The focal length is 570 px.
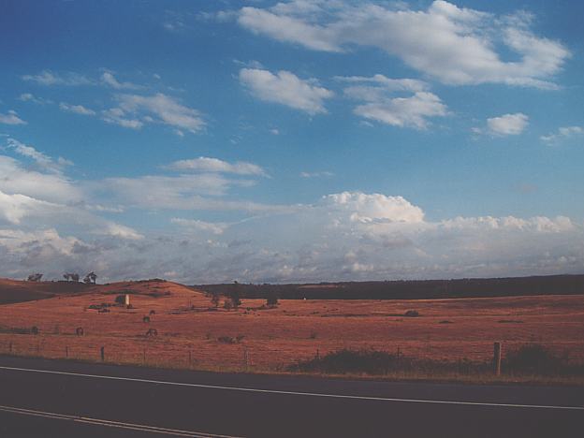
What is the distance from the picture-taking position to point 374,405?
505 inches

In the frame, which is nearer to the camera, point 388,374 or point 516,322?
point 388,374

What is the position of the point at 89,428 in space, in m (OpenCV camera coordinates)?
(-3.87, 4.00, 10.95)

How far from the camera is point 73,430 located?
10.7 meters

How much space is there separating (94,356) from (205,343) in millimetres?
17269

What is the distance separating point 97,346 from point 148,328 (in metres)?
26.0

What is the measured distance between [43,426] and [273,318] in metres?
69.0

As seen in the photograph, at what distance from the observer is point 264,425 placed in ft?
35.8

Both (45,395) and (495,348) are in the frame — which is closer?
(45,395)

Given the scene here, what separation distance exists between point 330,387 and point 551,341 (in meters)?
34.1

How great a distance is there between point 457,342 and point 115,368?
31.3 metres

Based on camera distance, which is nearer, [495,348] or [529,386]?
[529,386]

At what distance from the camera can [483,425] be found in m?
10.7

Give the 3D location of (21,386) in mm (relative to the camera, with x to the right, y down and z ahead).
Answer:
(-7714, 4777, 16381)

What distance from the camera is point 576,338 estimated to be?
4617cm

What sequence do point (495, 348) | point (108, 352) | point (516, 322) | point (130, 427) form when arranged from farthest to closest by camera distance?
1. point (516, 322)
2. point (108, 352)
3. point (495, 348)
4. point (130, 427)

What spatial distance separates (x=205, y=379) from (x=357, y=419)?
7529mm

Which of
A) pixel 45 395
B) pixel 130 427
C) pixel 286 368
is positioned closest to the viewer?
pixel 130 427

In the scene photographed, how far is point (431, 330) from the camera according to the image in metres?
57.1

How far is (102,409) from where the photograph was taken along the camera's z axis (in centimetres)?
1279

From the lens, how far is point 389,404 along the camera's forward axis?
12910 millimetres

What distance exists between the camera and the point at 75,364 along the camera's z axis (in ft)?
74.3

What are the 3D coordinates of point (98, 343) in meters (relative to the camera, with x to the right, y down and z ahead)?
(-13.94, 9.02, 41.32)
